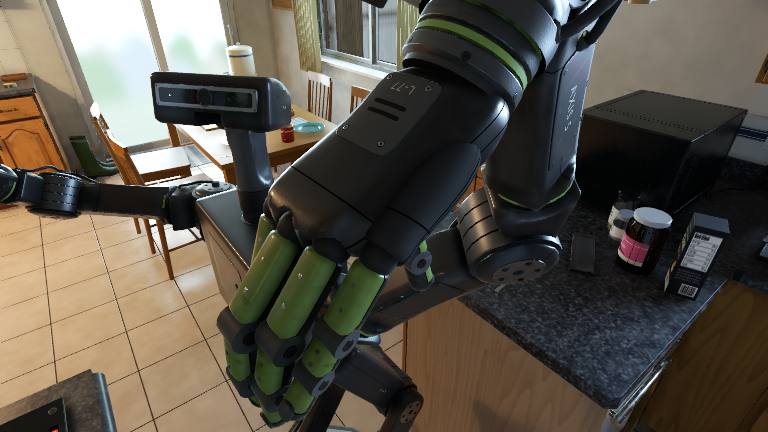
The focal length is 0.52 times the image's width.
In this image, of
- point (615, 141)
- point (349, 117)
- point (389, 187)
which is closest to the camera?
point (389, 187)

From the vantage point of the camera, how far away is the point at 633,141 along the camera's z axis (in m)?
1.312

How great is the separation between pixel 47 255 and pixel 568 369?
3295 mm

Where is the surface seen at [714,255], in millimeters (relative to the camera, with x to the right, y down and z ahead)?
(811, 97, 1011)

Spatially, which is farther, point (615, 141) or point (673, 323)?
point (615, 141)

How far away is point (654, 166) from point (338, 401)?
4.062 ft

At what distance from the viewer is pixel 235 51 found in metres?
3.225

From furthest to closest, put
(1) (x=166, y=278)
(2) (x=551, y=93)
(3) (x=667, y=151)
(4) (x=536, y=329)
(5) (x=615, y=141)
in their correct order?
(1) (x=166, y=278) → (5) (x=615, y=141) → (3) (x=667, y=151) → (4) (x=536, y=329) → (2) (x=551, y=93)

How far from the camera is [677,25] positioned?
1687 millimetres

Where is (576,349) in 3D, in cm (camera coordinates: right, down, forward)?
(44.4, 30.8, 95.0)

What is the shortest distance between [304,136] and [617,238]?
1.905 metres

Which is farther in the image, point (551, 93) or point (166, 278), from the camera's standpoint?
point (166, 278)

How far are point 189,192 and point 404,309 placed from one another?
1.943 feet

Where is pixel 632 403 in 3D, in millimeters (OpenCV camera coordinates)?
(645, 487, 1069)

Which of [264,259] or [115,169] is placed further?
[115,169]

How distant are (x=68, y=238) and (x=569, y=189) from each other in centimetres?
359.4

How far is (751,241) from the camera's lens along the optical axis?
1.319 metres

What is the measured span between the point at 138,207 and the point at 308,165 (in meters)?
0.818

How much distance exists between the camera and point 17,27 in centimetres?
335.4

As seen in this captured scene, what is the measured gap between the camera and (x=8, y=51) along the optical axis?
337.4cm

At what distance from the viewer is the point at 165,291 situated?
248.3 cm

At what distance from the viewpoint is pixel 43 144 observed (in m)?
3.262

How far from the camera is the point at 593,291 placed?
1.120 meters
